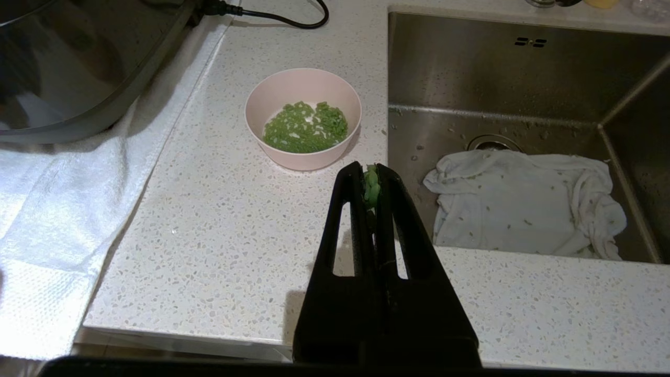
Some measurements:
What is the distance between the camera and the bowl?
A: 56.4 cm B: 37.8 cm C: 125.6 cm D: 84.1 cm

B

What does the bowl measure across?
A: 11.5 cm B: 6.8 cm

A

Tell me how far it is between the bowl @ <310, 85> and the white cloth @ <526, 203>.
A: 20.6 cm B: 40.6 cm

B

